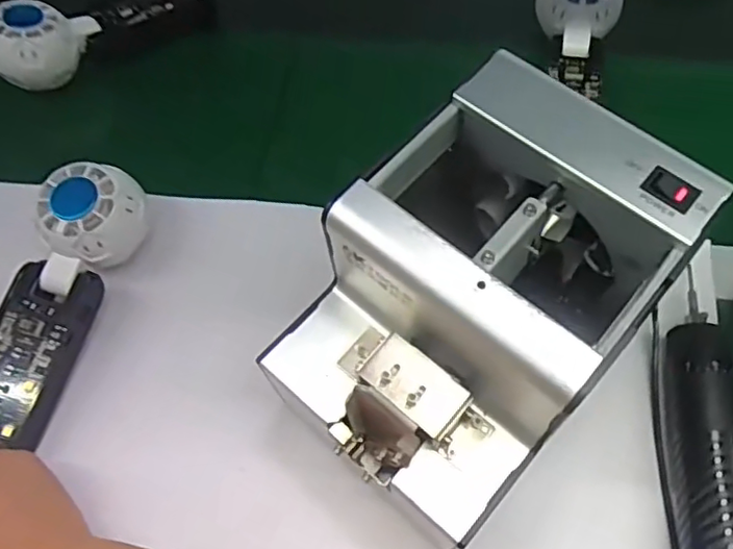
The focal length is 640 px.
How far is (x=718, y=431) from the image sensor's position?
1.068ft

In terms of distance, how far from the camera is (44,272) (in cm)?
38.8

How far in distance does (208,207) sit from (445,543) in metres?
0.24

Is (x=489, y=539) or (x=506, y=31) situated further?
(x=506, y=31)

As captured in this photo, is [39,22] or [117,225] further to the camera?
[39,22]

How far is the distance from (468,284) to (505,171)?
3.34 inches

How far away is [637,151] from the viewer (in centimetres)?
26.8

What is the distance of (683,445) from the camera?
33.0 cm

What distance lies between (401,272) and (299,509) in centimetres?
16.7

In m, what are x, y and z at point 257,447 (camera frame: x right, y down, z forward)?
(-0.062, 0.099, 0.370)

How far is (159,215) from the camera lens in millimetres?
413

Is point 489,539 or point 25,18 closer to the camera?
point 489,539

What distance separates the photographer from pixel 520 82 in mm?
291

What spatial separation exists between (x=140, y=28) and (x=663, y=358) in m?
0.47

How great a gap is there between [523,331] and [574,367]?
2.2 centimetres

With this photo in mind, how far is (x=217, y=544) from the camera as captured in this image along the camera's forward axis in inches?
13.93

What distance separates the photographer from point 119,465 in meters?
0.38

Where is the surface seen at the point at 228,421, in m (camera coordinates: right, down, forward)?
(-0.081, 0.086, 0.379)

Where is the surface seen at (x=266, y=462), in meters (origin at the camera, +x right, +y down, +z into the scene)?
(-0.056, 0.106, 0.364)

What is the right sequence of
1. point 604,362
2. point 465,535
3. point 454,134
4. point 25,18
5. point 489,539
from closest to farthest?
point 604,362 → point 465,535 → point 454,134 → point 489,539 → point 25,18

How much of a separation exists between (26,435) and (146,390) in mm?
66

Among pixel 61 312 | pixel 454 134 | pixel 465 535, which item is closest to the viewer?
pixel 465 535

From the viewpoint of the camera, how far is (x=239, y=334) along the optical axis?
1.323 feet
